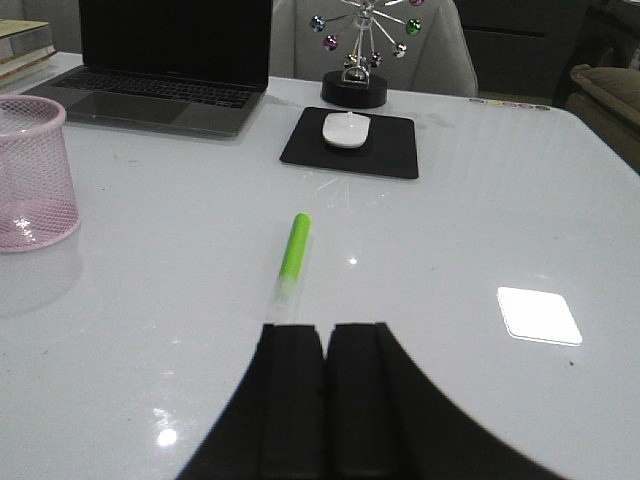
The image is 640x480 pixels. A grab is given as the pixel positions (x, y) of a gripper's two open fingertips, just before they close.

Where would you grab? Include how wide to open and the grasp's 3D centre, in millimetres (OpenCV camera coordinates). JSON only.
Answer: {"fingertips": [[274, 250], [317, 256]], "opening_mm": 37, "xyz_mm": [-18, 21, 417]}

